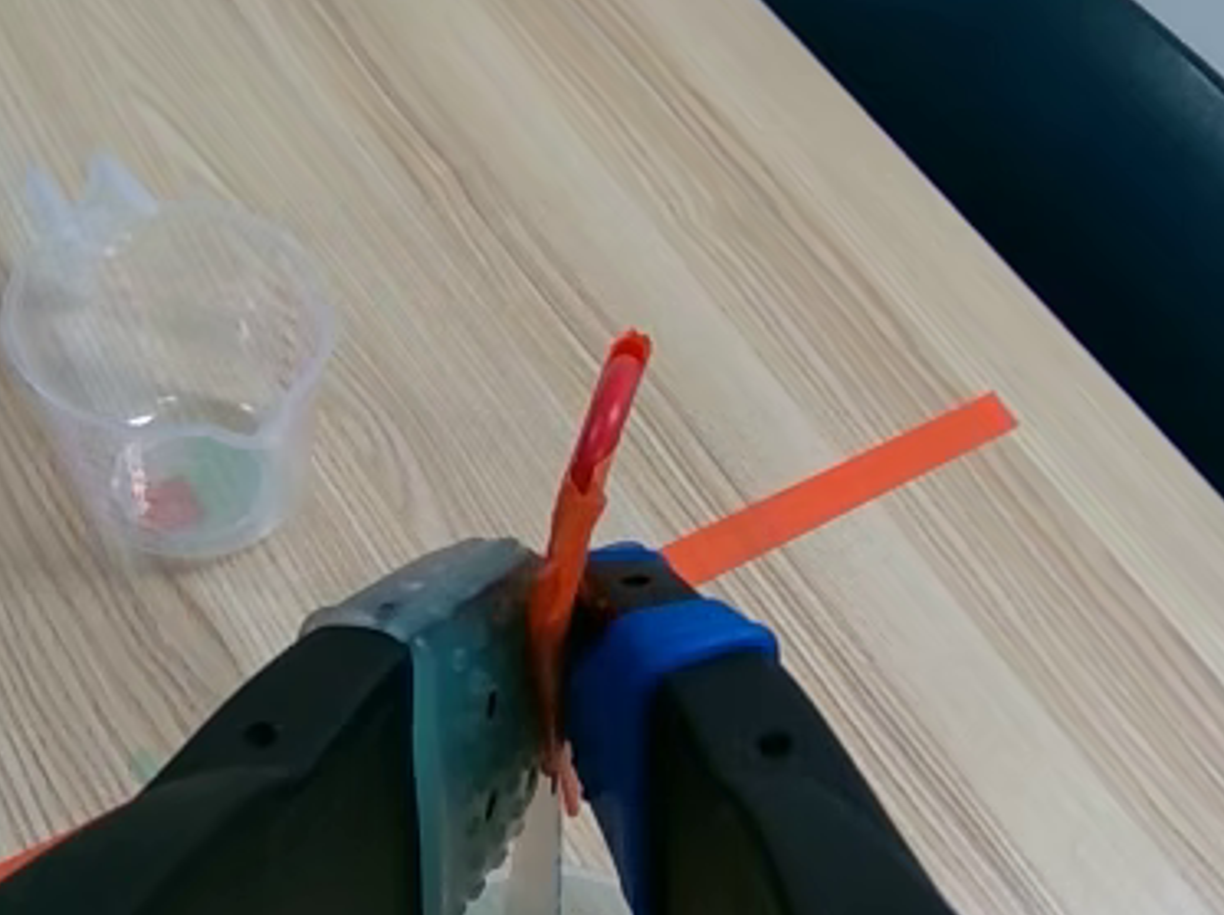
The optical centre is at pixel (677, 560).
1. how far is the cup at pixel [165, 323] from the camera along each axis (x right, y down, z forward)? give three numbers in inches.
-7.4, -3.5, 18.7
